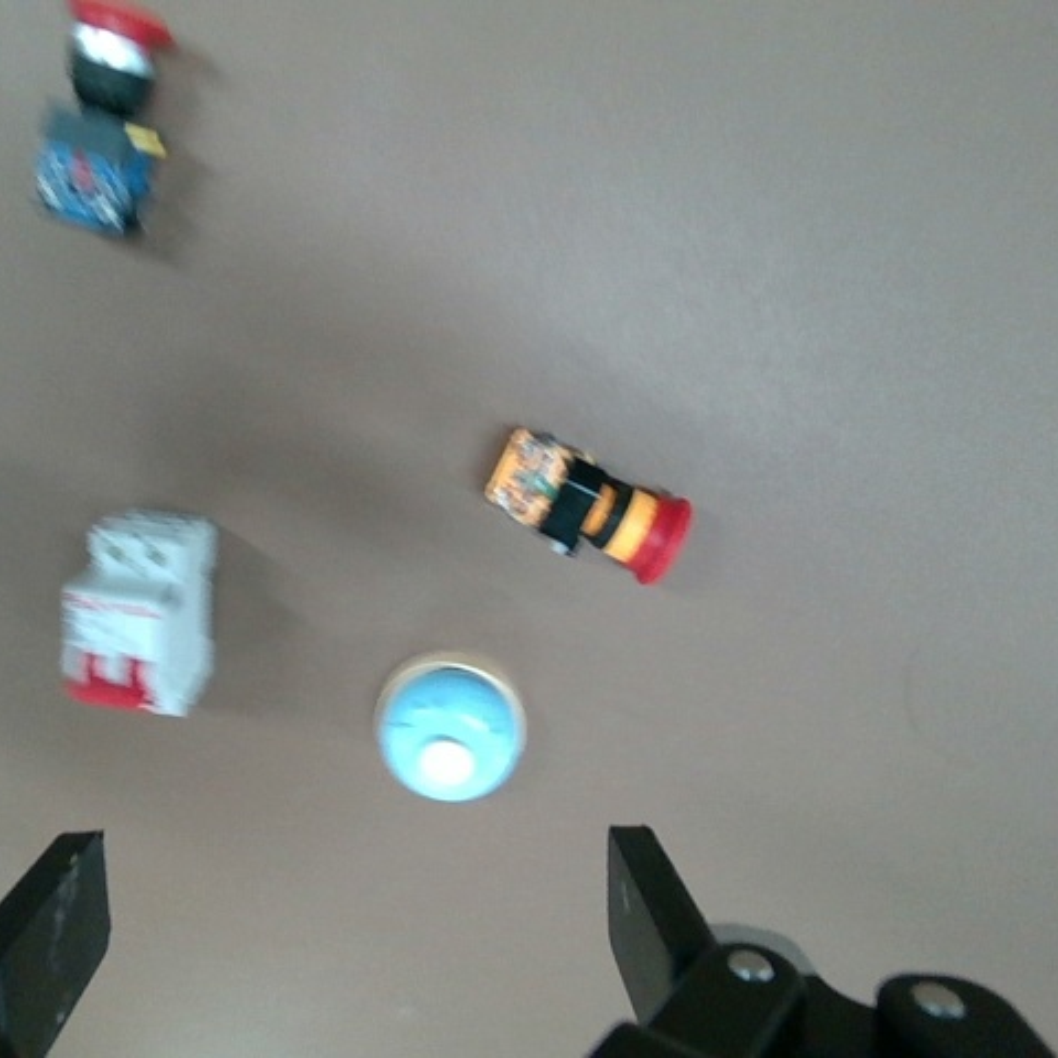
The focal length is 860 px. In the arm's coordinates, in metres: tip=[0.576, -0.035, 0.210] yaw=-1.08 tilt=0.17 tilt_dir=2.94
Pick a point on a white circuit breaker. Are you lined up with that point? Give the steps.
White circuit breaker: at (139, 600)
Where the gripper would land: (437, 548)
Offset right in the image ≈ -0.110 m
Offset up in the image ≈ -0.007 m
Image right, in the arm's axes = (cos(yaw), sin(yaw)) = (cos(-1.08), sin(-1.08)) = (0.471, -0.882)
Image up, in the arm's axes = (-sin(yaw), cos(yaw)) = (0.882, 0.471)
Move = offset right * image right + offset up * image up = -0.110 * (0.471, -0.882) + (-0.007) * (0.882, 0.471) = (-0.058, 0.094) m
Goal = tip + move = (0.576, -0.035) + (-0.058, 0.094) = (0.518, 0.059) m
Distance to move = sqrt((-0.058)^2 + 0.094^2) = 0.110 m
Lined up (within 0.02 m)? 0.110 >= 0.02, so no
